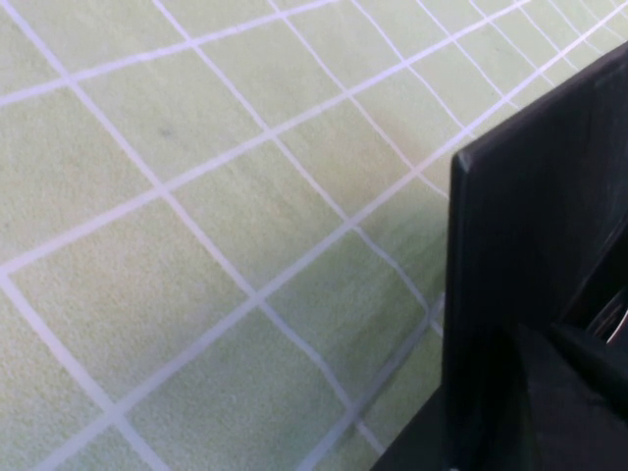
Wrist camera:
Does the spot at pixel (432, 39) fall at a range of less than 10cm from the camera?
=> No.
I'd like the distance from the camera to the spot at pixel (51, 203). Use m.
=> I'd estimate 0.145m.
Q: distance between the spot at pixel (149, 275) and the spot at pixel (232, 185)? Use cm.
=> I get 4.1cm.
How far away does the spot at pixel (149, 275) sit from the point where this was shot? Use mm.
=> It's 149mm away.
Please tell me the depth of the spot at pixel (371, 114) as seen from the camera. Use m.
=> Around 0.230m.
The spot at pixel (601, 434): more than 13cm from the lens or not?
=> No.
